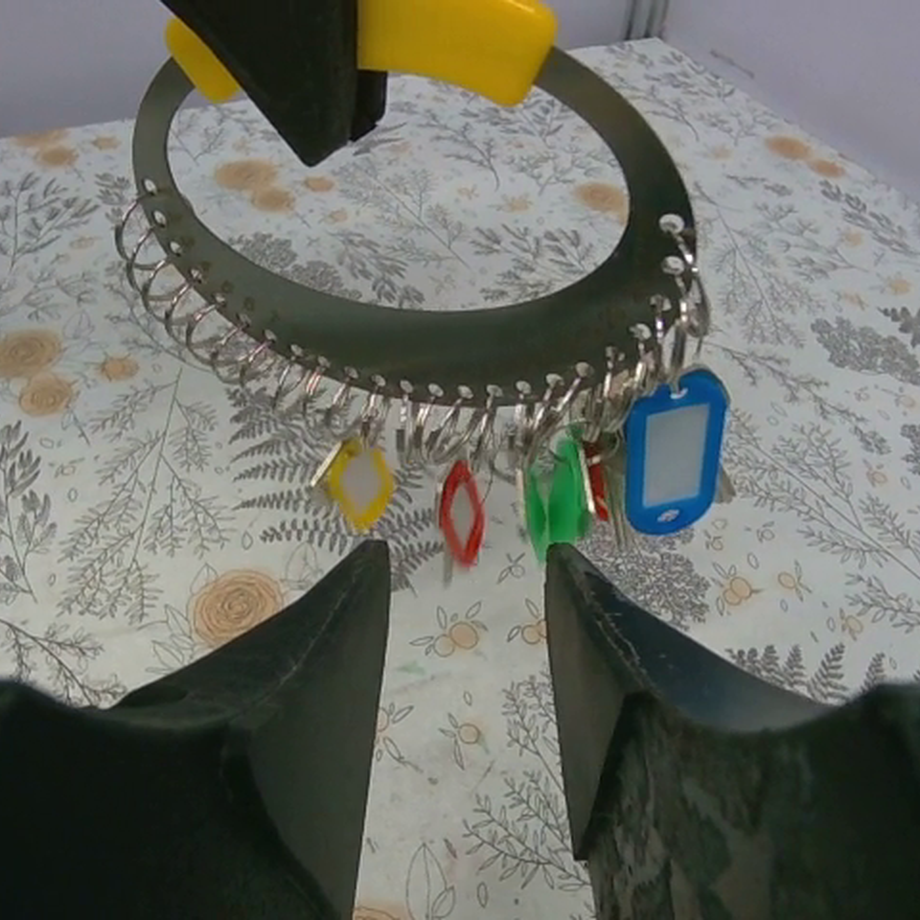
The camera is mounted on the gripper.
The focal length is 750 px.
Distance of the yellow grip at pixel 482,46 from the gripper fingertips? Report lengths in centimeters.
9.3 centimeters

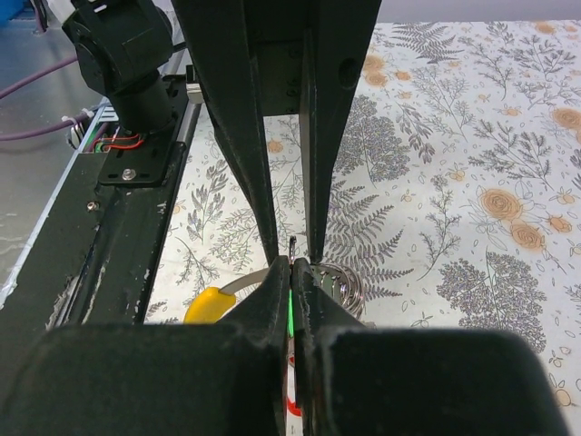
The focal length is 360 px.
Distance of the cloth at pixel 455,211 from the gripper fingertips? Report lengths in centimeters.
26.2 centimeters

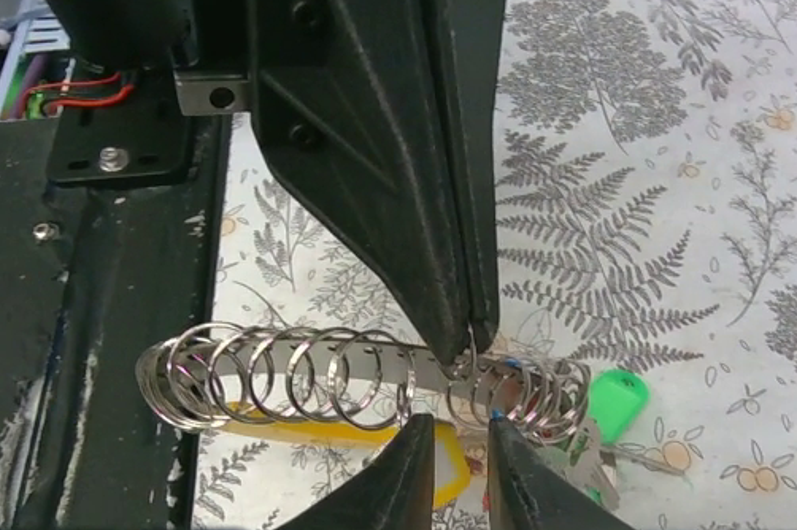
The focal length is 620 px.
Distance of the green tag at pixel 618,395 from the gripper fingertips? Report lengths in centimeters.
12.2 centimeters

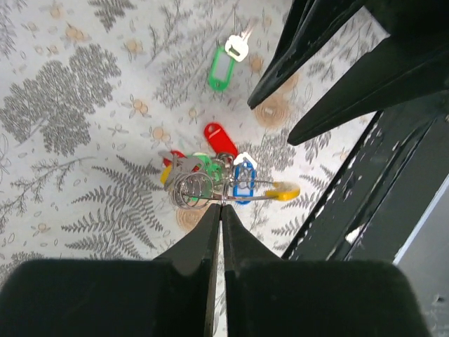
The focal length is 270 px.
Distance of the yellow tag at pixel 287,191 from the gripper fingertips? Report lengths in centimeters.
18.1 centimeters

